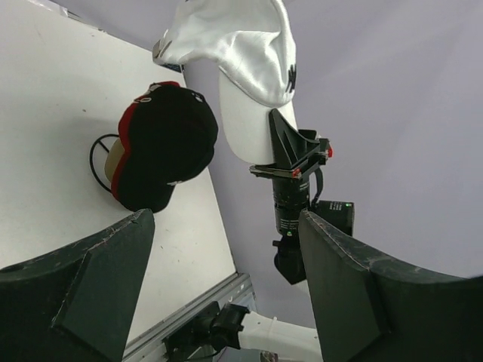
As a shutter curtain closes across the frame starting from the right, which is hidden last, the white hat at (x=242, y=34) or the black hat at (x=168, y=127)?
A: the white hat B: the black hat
B

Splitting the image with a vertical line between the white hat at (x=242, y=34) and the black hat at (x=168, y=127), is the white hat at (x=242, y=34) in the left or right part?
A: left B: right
B

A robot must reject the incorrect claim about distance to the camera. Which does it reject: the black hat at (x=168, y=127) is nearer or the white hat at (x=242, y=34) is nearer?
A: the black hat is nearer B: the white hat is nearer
A

